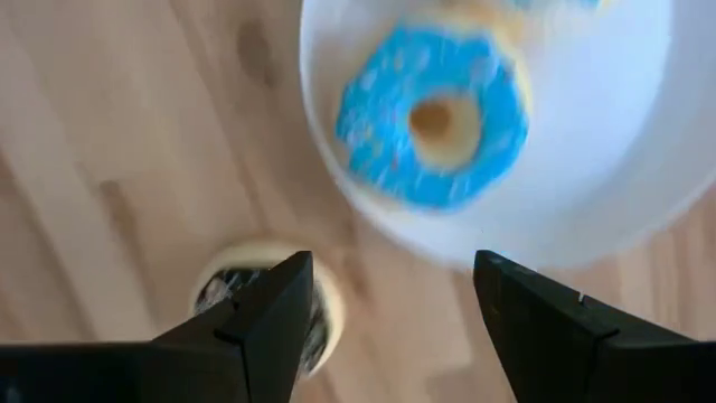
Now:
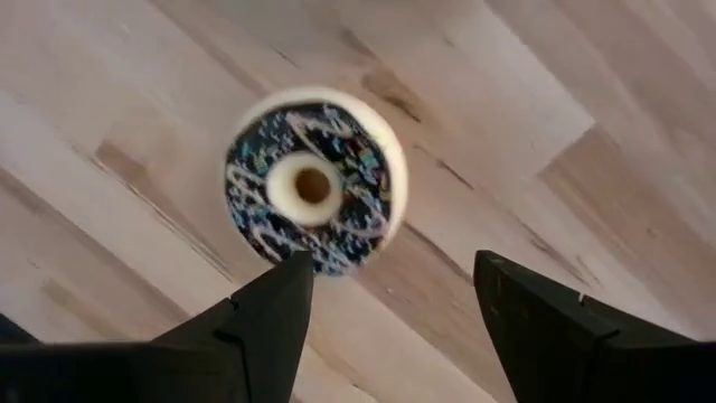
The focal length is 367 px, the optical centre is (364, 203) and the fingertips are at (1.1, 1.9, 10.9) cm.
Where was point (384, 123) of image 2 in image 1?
[342, 301]
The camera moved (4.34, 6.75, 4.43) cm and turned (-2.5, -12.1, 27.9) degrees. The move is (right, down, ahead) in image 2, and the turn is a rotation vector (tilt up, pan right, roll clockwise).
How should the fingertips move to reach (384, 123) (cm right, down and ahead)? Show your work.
Match in image 1: (342, 301)
Lens distortion: small
Corrected for the turn = (342, 301) rotated by (2.5, 12.1, -27.9) degrees = (462, 267)
Parallax in y = 267 - 123 = 144 px
Pixels from centre = 267 - 203 = 64 px
Depth = (focal length * move down - pixels from centre * move ahead) / parallax = (367 * 6.75 - 64 * 4.43) / 144 = (2477.25 - 283.52) / 144 = 2193.73 / 144 = 15.2 cm
Right of the camera = (x - centre x) * depth / focal length = (384 - 364) * 15.2 / 367 = 0.8 cm
Down from the camera = (y - centre y) * depth / focal length = (123 - 203) * 15.2 / 367 = -3.3 cm
Offset = (right, down, depth) - fingertips = (0.8, -3.3, 15.2) - (1.1, 1.9, 10.9) = (-0.3, -5.2, 4.3) cm
Between the fingers? no
